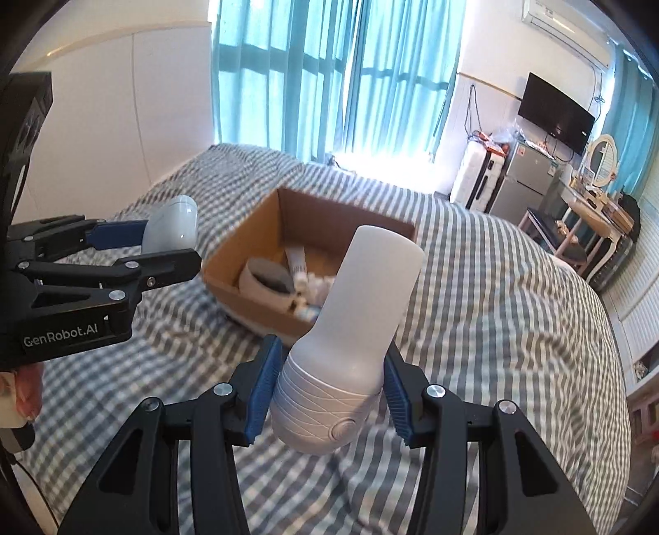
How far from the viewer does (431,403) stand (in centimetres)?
7.0

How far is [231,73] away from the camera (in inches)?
31.74

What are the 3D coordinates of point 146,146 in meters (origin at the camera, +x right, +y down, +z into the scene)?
(-0.590, -0.417, 0.577)

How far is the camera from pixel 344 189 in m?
0.579

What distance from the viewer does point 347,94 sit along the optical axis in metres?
1.880

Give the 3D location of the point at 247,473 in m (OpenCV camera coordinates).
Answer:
(-0.077, 0.184, 0.175)

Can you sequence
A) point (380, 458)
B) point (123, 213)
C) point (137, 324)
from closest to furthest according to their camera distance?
point (380, 458)
point (137, 324)
point (123, 213)

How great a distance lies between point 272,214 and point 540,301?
0.446 meters

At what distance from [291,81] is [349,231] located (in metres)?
1.361

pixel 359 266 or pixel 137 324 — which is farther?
pixel 137 324

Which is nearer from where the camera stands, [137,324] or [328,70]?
[137,324]

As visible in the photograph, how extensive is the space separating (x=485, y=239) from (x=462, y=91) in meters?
2.005

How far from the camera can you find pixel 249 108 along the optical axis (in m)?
1.038

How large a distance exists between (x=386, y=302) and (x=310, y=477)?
0.202 m

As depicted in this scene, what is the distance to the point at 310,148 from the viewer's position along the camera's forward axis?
1.754 m

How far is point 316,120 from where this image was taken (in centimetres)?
163.2

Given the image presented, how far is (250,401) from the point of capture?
0.072 m

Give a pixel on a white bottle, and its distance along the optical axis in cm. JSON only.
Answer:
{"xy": [354, 329], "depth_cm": 9.5}
